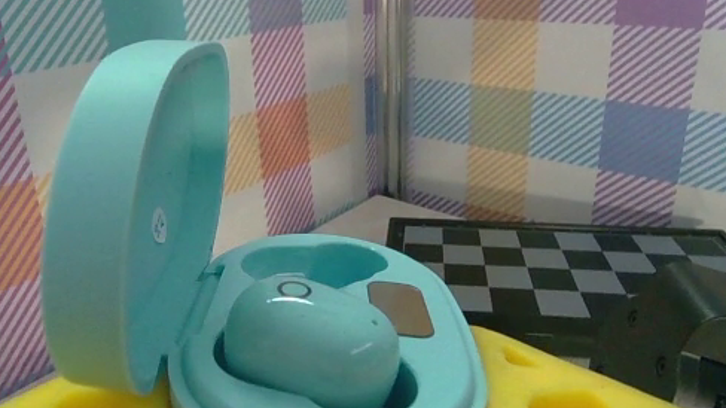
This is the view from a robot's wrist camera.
If the earbud at x=304, y=337 were pushed straight toward the lid, which way would it move from the camera's view, right or left? -> left
Would the part of the mint charging case at x=161, y=176 survive a crop that discards the left half of the image? -> no
If only the left half of the picture were kept, would the lid be cropped out? -> no
